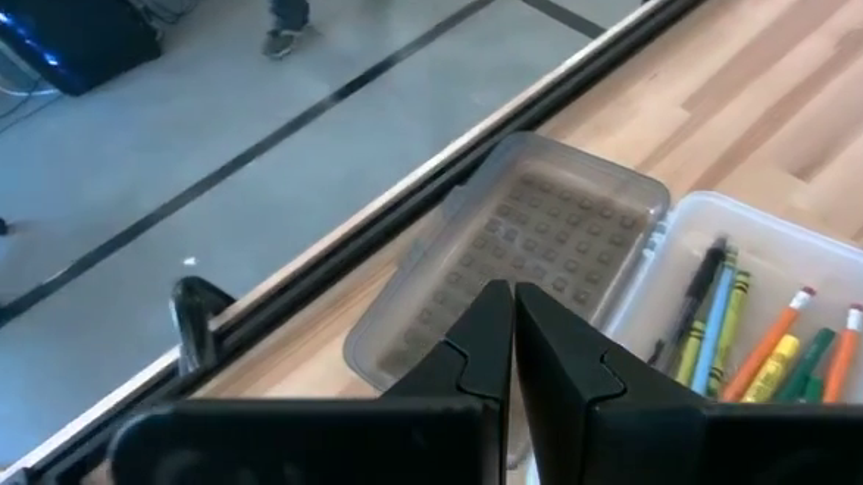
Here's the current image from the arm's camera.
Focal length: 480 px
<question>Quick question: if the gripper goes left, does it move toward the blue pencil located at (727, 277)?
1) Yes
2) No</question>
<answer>2)</answer>
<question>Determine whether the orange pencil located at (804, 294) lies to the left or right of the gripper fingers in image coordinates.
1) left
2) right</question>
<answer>2)</answer>
